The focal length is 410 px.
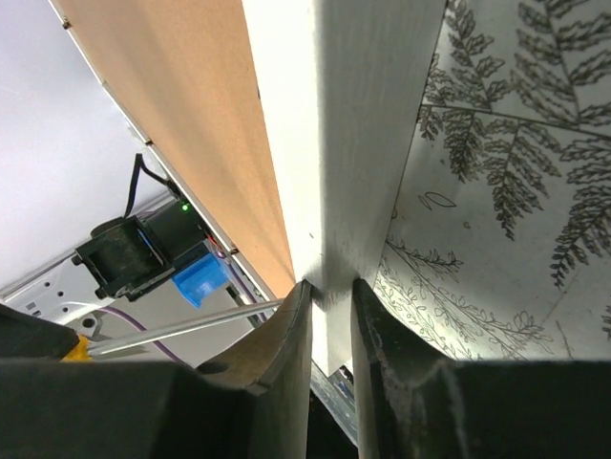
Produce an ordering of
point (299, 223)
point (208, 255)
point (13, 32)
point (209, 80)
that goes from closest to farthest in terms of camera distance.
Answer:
point (299, 223)
point (209, 80)
point (13, 32)
point (208, 255)

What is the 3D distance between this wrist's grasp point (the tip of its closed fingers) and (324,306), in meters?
0.01

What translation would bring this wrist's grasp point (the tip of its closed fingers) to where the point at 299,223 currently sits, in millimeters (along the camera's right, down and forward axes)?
(-12, -22, -42)

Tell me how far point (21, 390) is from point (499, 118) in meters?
0.07

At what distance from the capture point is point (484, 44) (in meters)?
0.06

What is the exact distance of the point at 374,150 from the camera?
83 millimetres

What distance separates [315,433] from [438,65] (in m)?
1.08

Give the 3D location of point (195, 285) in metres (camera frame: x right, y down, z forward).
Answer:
(-0.272, 0.139, 1.046)

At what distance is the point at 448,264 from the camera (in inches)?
4.24

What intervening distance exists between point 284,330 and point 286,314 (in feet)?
0.04

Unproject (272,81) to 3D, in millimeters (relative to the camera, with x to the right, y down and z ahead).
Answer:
(-6, -27, 75)

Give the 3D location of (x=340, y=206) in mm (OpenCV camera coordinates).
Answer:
(8, -5, 92)

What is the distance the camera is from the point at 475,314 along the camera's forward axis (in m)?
0.11

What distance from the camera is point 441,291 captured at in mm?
120

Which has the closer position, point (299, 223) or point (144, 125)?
point (299, 223)

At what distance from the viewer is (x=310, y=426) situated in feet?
3.35

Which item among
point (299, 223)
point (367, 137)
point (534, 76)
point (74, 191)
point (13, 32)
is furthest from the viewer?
point (74, 191)

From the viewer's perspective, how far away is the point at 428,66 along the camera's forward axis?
73 mm

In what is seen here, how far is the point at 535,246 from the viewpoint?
0.08 m

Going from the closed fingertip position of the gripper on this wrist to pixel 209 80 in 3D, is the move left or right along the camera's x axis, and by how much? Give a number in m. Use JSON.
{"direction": "left", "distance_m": 0.047}

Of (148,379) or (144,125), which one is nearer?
(148,379)

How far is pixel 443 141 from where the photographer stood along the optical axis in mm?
81

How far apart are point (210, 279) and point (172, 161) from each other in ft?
2.58

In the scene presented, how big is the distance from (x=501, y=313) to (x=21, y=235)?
2.909 ft

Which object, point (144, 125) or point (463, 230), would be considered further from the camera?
point (144, 125)

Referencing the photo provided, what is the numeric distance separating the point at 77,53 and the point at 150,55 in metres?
0.53

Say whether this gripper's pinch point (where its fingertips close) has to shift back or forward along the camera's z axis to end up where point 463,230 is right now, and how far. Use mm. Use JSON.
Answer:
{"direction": "back", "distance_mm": 56}
